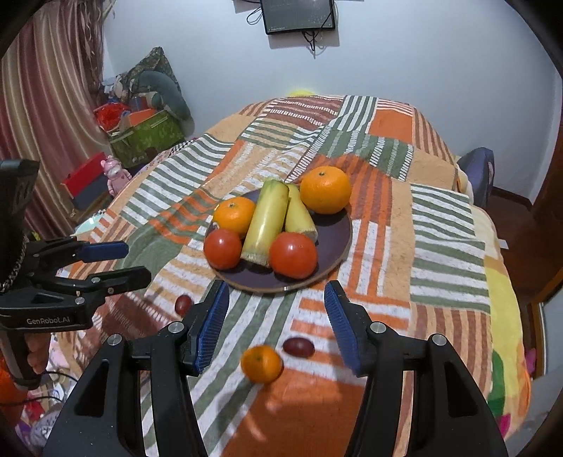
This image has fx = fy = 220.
Looking at this photo, would you say the surface at <374, 275> is nearer to the camera than the surface at <199, 315>? (Y/N) N
Tell me whether the surface at <386, 212> is closer to the camera than the surface at <321, 96>. (Y/N) Y
Can you tell how far the surface at <158, 191> is from the camera? approximately 0.401 m
distance camera the surface at <339, 395> approximately 0.140 m
How far off is the surface at <339, 395> from the surface at <374, 275>? approximately 0.140 m
How far into the scene is the surface at <196, 208>, counting from the camera? approximately 0.365 m
how far between the surface at <321, 96> and the surface at <196, 208> approximately 0.534 m
